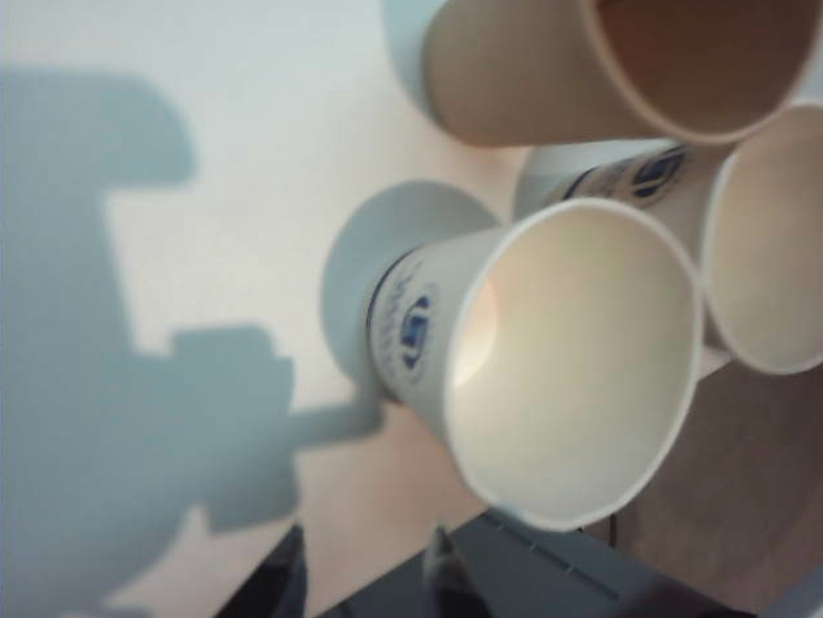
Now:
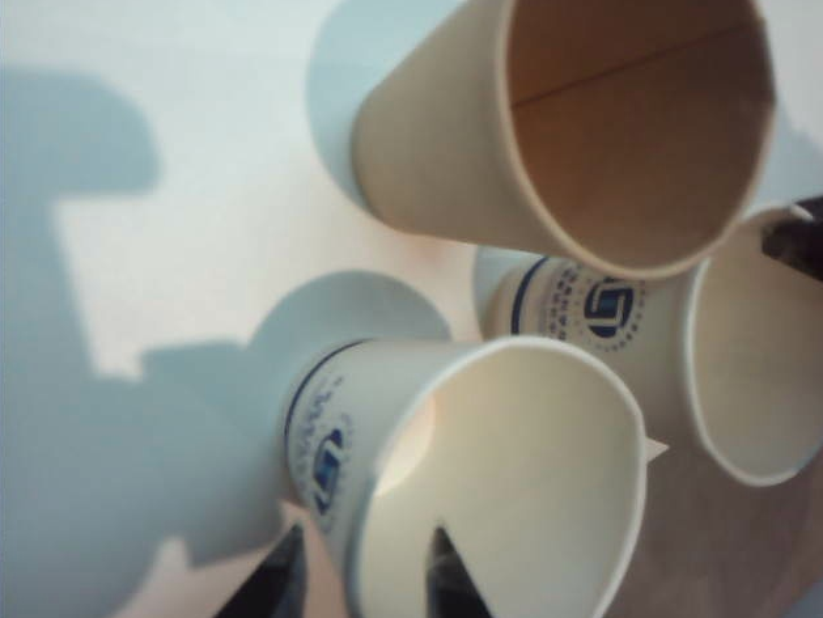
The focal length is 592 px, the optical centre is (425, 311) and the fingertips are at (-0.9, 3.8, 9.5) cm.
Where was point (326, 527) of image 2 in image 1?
[415, 377]
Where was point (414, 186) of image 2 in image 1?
[486, 84]
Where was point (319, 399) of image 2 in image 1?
[401, 283]
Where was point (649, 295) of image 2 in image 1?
[693, 163]
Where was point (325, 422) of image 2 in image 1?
[409, 297]
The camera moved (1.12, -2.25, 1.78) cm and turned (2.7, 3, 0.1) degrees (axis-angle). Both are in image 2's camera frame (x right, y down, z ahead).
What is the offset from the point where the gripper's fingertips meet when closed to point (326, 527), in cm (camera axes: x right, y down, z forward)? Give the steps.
In image 1: (415, 377)
Lens distortion: small
Without the rotation = (415, 377) rotated by (-2.7, -3, -0.1) degrees = (384, 406)
Disparity in y = 406 − 527 = -121 px
Pixels from centre = 406 − 311 = 95 px
Depth = (focal length × move down − pixels from centre × move ahead) / disparity = (592 × (-2.25) − 95 × 1.78) / (-121) = (-1332 − 169.1) / (-121) = -1501.1 / (-121) = 12.4 cm
Right of the camera = (x − centre x) × depth / focal length = (326 − 425) × 12.4 / 592 = -2.1 cm
Down from the camera = (y − centre y) × depth / focal length = (527 − 311) × 12.4 / 592 = 4.5 cm
From the fingertips = (right, down, depth) − fingertips = (-2.1, 4.5, 12.4) − (-0.9, 3.8, 9.5) = (-1.2, 0.7, 2.9) cm
Would the fingertips close on that exact spot? no
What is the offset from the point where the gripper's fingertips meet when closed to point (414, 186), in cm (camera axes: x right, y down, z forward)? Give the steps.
In image 1: (486, 84)
Lens distortion: small
Without the rotation = (486, 84) rotated by (-2.7, -3, -0.1) degrees = (454, 116)
Disparity in y = 116 − 186 = -70 px
Pixels from centre = 116 − 311 = -195 px
Depth = (focal length × move down − pixels from centre × move ahead) / disparity = (592 × (-2.25) − (-195) × 1.78) / (-70) = (-1332 − (-347.1)) / (-70) = -984.9 / (-70) = 14.1 cm
Right of the camera = (x − centre x) × depth / focal length = (414 − 425) × 14.1 / 592 = -0.3 cm
Down from the camera = (y − centre y) × depth / focal length = (186 − 311) × 14.1 / 592 = -3.0 cm
From the fingertips = (right, down, depth) − fingertips = (-0.3, -3.0, 14.1) − (-0.9, 3.8, 9.5) = (0.6, -6.8, 4.6) cm
Would the fingertips close on that exact spot? no
